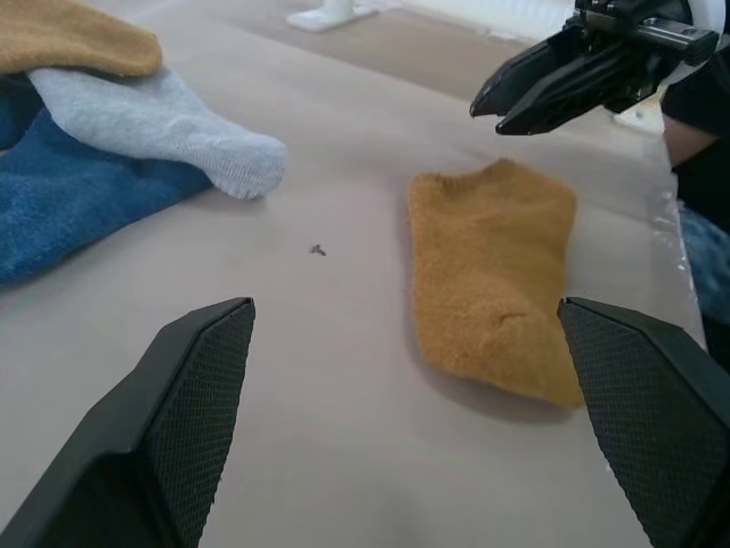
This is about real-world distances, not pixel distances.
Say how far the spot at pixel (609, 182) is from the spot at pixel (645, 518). About 29.2 centimeters.
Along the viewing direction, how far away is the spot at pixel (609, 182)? The spot at pixel (609, 182) sits about 31.2 centimeters away.
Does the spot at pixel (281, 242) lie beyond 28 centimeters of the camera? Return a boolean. False
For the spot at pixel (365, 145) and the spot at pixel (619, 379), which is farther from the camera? The spot at pixel (365, 145) lies farther out.
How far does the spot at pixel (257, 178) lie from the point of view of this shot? 22.2 centimeters.
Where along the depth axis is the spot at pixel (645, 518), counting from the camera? Around 7.1 centimeters.
